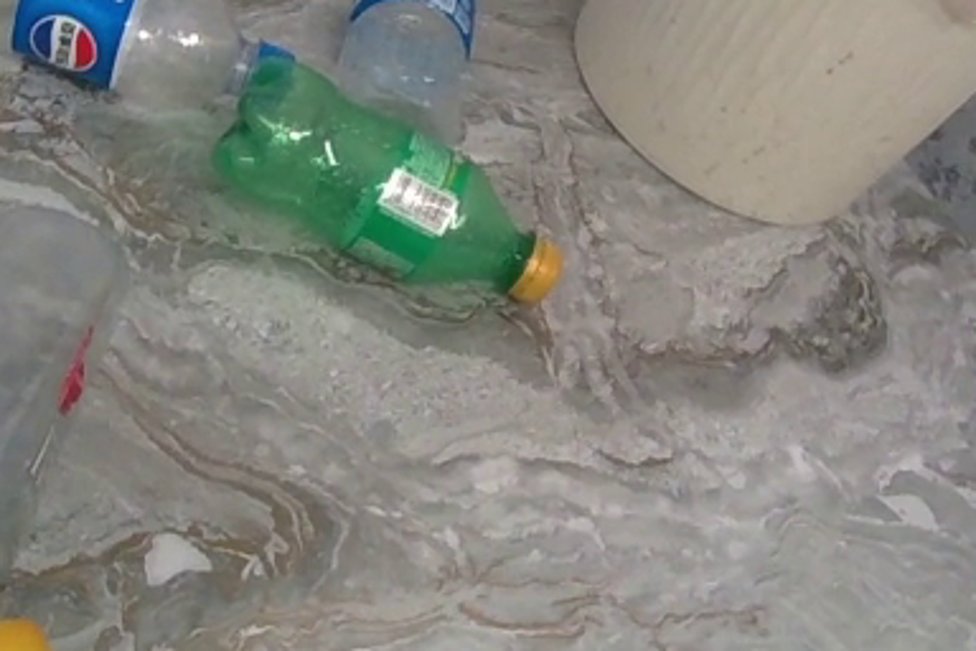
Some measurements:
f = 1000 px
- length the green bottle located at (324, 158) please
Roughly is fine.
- 16 cm
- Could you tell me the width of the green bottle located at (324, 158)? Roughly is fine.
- 6 cm
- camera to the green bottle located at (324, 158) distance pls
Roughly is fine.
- 41 cm
